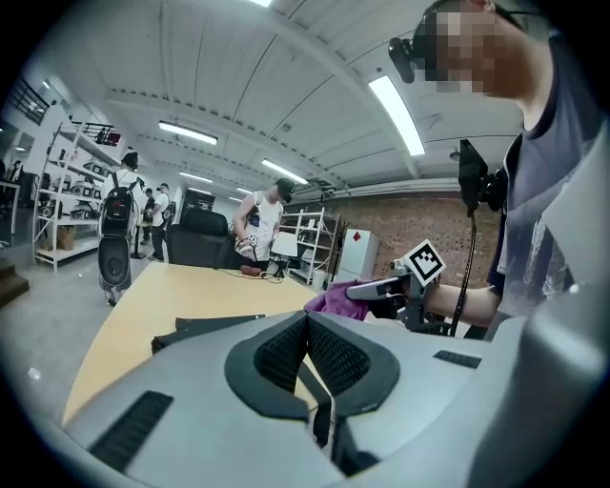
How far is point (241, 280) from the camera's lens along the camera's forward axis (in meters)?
0.865

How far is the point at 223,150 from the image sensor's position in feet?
9.779

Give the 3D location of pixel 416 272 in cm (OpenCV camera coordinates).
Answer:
(19.0, 5.0, 20.9)

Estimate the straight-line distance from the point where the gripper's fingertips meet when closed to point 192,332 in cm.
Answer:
42.1

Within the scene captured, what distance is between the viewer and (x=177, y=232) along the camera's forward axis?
2.579ft

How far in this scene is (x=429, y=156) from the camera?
1.748 meters

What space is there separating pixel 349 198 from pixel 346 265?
1932mm

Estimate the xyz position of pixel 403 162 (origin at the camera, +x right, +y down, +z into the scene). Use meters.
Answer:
(1.834, -1.497, 2.170)

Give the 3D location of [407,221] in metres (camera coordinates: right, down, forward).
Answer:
(2.058, -0.426, 2.528)

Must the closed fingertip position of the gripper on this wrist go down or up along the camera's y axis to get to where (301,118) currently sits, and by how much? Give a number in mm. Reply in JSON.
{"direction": "up", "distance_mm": 1962}

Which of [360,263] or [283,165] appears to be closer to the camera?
[360,263]

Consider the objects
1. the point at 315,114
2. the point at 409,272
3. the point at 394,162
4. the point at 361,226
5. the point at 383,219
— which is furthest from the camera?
the point at 361,226

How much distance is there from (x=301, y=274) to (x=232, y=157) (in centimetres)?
381.6

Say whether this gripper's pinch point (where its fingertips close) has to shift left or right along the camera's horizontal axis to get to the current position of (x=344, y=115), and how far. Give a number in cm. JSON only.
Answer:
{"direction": "right", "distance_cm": 54.3}

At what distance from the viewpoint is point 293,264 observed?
3600 mm

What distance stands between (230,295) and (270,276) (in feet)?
1.558

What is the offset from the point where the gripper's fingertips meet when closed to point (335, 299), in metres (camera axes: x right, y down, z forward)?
(0.055, 0.067, 0.177)

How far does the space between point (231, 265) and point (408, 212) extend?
3.171m

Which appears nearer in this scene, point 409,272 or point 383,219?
point 409,272

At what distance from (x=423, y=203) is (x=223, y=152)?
15.663 feet

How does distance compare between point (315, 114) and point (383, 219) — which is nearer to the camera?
point (315, 114)

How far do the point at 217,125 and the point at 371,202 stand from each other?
139.00 inches

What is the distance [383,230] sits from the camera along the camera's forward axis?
114.43 inches

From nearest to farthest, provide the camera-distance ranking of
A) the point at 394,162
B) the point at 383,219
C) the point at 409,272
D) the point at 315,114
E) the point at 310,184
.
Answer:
the point at 409,272
the point at 315,114
the point at 394,162
the point at 383,219
the point at 310,184

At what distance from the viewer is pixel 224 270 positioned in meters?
0.955

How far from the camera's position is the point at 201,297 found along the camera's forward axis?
52.9 centimetres

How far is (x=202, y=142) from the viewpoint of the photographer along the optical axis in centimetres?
260.6
